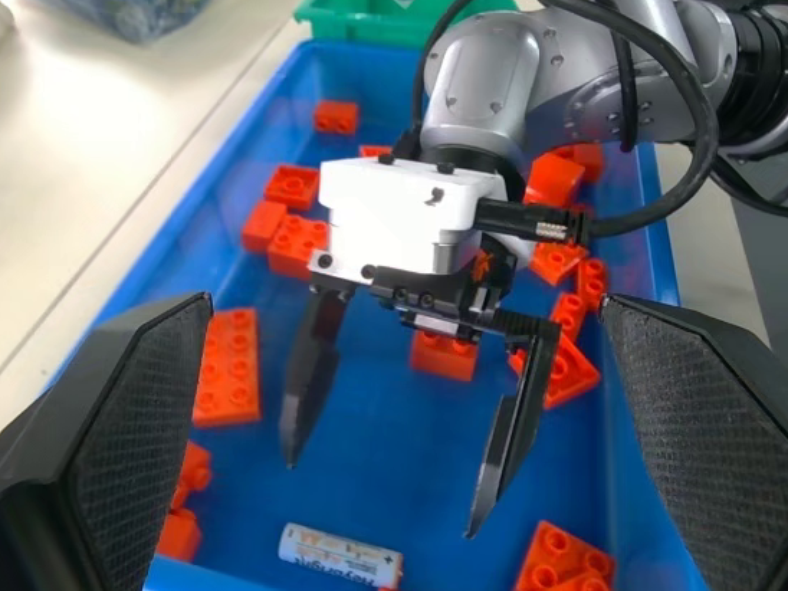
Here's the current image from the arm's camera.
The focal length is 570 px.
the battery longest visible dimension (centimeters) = 4.9
